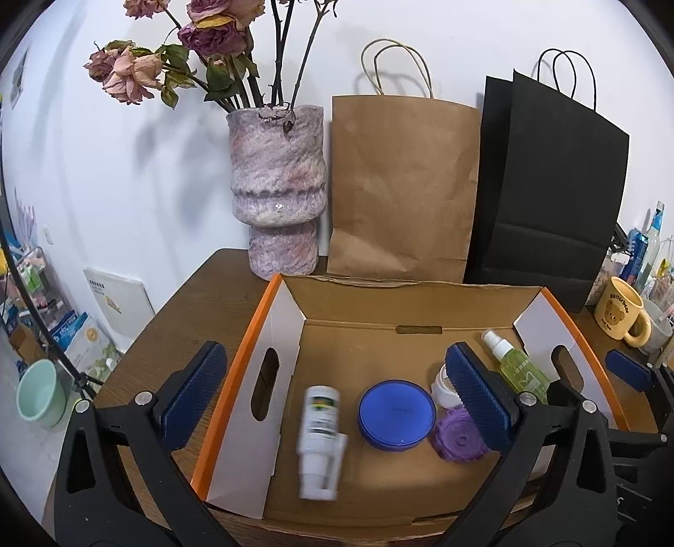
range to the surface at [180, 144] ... 38.1 cm.
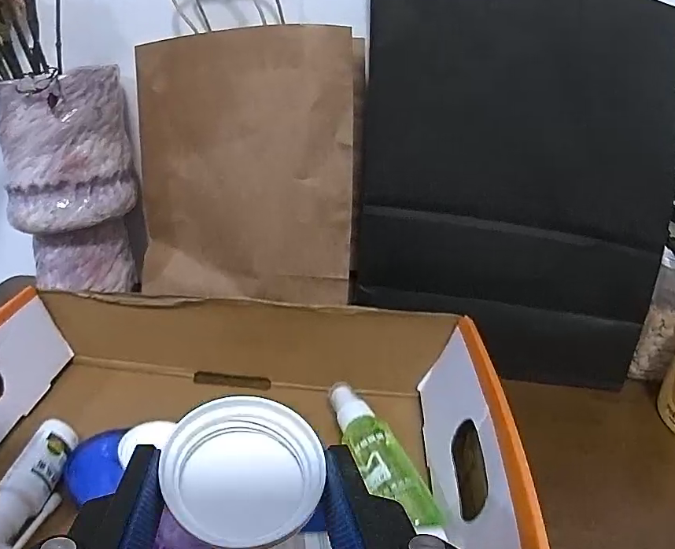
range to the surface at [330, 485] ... 10.8 cm.
